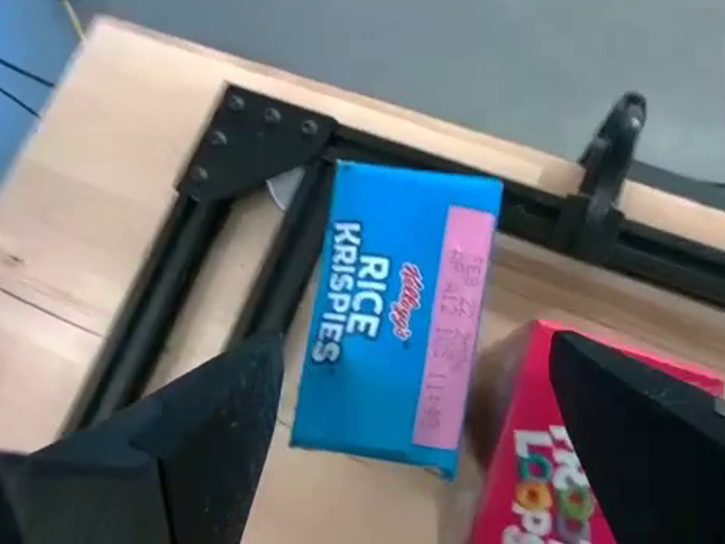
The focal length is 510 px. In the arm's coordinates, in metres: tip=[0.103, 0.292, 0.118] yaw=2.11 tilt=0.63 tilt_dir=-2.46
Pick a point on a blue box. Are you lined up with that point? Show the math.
Blue box: pixel (407, 247)
Where the gripper would land if it went straight down: (424, 357)
Offset right in the picture ≈ -0.003 m
Offset up in the picture ≈ 0.025 m
Picture right, in the arm's axes = (cos(yaw), sin(yaw)) = (cos(2.11), sin(2.11)) = (-0.513, 0.858)
Picture up, in the arm's axes = (-sin(yaw), cos(yaw)) = (-0.858, -0.513)
Move = offset right × picture right + offset up × picture up = -0.003 × (-0.513, 0.858) + 0.025 × (-0.858, -0.513) = (-0.020, -0.015) m
Target = tip + move = (0.103, 0.292) + (-0.020, -0.015) = (0.083, 0.277) m
Length of the move = √((-0.020)² + (-0.015)²) = 0.025 m
Lined up (within 0.02 m)? 0.025 ≥ 0.02, so no
